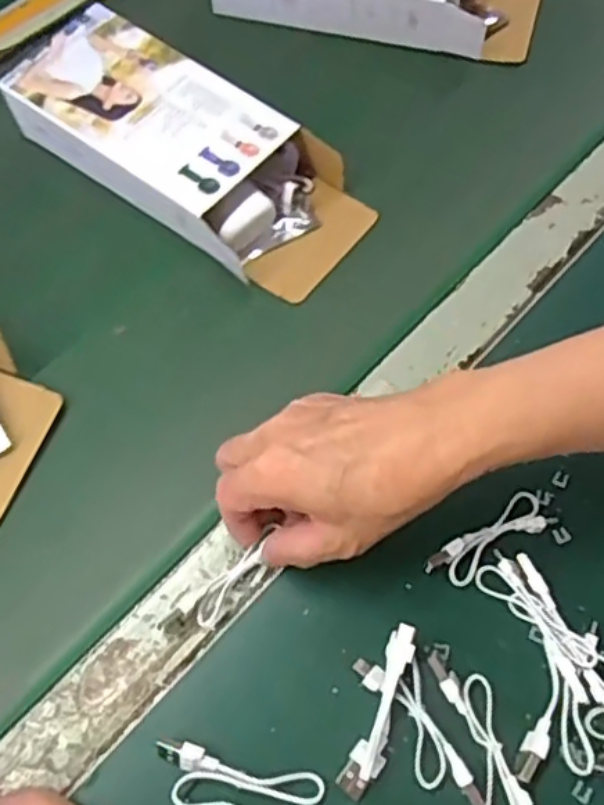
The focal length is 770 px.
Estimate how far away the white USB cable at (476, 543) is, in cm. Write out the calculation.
Edges: (428, 574), (543, 492)
True size ≈ 7.4 cm
Apparent size = √((543 - 428)² + (574 - 492)²) = 141 px
Depth = focal length × true size / apparent size = 770 × 7.4 / 141 = 40.4 cm
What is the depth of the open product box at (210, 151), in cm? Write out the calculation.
Edges: (38, 49), (348, 254)
True size ≈ 25.4 cm
Apparent size = √((348 - 38)² + (254 - 49)²) = 372 px
Depth = focal length × true size / apparent size = 770 × 25.4 / 372 = 52.6 cm
